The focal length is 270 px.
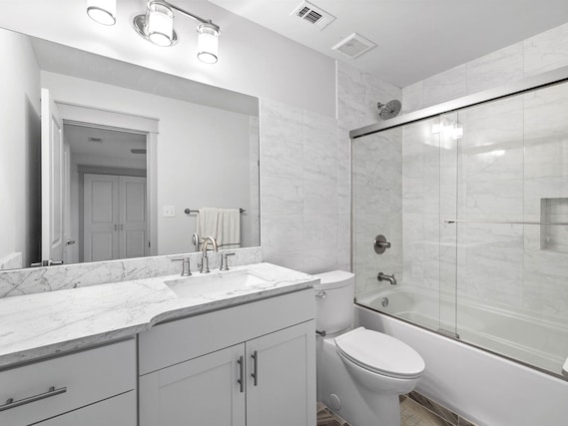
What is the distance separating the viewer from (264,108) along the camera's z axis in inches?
69.1

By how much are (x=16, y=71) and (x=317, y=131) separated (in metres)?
1.62

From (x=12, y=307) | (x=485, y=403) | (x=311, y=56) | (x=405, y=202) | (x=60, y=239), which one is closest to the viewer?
(x=12, y=307)

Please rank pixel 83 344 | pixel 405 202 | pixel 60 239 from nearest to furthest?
pixel 83 344
pixel 60 239
pixel 405 202

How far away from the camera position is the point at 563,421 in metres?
1.23

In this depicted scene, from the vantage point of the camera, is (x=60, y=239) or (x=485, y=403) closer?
(x=60, y=239)

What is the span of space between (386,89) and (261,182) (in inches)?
64.8

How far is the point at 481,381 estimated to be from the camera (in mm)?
1484

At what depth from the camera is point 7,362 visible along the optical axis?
633 mm

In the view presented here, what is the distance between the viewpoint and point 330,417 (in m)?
1.62

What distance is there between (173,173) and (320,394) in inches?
64.5

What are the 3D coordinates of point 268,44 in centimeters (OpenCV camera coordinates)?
(-10, -112, 179)

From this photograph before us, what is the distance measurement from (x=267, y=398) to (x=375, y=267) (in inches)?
56.4

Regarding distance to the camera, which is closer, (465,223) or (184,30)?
(184,30)

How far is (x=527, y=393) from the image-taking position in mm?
1335

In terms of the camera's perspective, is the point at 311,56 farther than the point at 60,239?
Yes

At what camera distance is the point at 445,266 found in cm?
214

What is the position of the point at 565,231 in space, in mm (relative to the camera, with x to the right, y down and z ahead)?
(1691, 113, 1606)

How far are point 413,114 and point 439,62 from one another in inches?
29.1

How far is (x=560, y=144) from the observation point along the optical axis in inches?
63.5

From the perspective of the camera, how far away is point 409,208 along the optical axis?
242 cm

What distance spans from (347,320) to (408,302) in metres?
0.66

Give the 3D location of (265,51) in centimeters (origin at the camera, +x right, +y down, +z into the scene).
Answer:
(-12, -106, 178)
